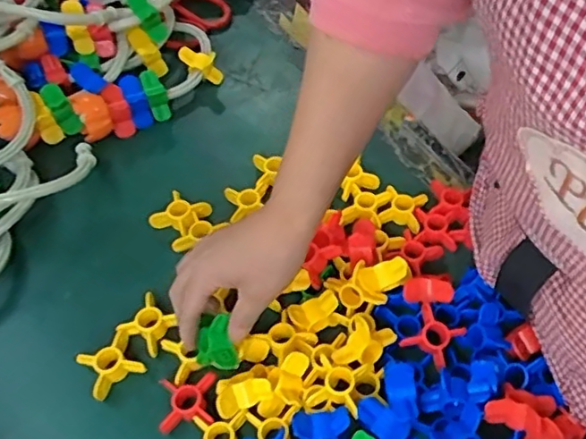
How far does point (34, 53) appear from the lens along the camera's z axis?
66.6 cm

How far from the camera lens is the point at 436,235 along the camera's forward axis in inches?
21.38

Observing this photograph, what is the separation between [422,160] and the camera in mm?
612

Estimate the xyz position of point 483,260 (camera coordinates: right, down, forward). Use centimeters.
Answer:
(14.5, 3.2, 44.0)

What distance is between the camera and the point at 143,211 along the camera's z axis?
604mm

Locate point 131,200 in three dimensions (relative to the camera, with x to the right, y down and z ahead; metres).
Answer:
(-0.157, -0.019, 0.605)

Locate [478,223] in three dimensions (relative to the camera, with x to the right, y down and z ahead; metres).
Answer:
(0.145, 0.003, 0.452)

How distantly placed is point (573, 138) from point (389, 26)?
19.0 centimetres

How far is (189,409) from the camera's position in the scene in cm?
46.7

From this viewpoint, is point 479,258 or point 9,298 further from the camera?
point 9,298

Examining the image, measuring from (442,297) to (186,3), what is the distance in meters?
0.512

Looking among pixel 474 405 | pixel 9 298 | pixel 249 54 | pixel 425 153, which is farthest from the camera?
pixel 249 54

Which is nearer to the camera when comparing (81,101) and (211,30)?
(81,101)

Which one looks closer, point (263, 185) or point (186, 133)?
point (263, 185)

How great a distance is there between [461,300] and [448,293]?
14 mm

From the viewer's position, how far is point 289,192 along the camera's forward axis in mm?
417

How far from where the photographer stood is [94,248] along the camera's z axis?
0.586 metres

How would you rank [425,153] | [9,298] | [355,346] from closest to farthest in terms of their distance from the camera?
[355,346], [9,298], [425,153]

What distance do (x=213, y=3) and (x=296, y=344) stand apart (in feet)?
1.621

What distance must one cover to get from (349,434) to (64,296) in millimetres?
297

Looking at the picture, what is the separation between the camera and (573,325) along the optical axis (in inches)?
13.96

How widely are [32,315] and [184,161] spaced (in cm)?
20.2

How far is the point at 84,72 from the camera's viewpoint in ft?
2.161
